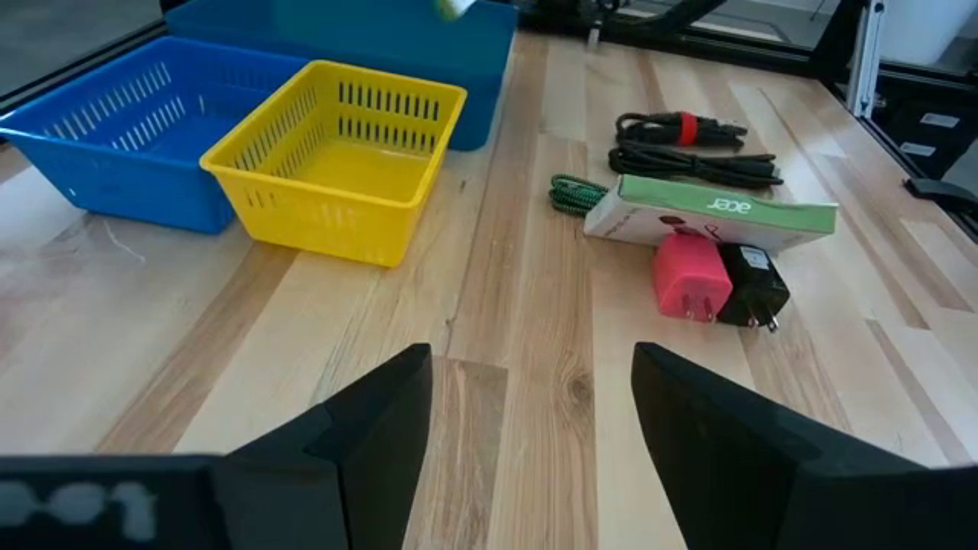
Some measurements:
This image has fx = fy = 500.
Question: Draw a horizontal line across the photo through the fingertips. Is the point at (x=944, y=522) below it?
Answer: Yes.

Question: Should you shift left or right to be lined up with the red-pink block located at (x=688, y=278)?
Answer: Right.

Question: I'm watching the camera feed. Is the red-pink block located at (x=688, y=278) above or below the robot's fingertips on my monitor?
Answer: Above.

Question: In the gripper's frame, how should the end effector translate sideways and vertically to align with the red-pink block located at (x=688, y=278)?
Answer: Right by 9.6 centimeters; down by 3.6 centimeters.

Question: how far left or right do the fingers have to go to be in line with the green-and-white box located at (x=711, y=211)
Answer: Right by 10.4 centimeters.

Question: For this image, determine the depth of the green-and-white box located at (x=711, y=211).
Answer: 25.8 centimeters.

